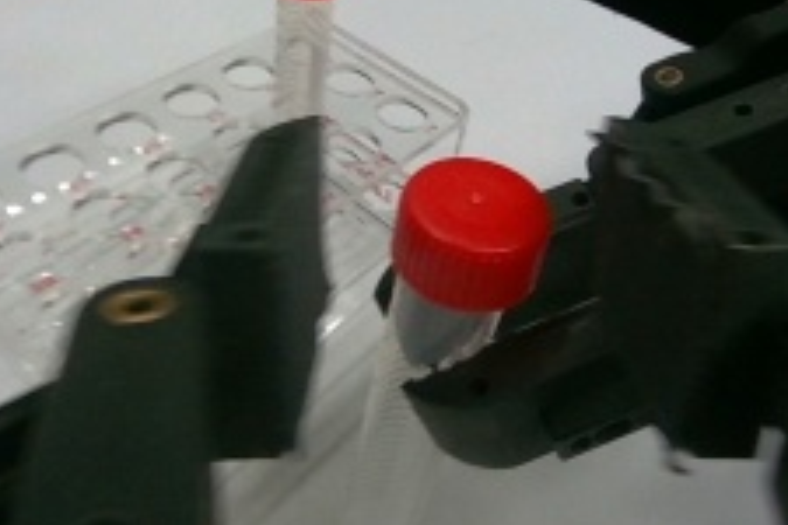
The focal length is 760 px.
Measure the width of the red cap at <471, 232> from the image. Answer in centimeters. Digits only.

2.0

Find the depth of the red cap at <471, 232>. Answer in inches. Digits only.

3.9

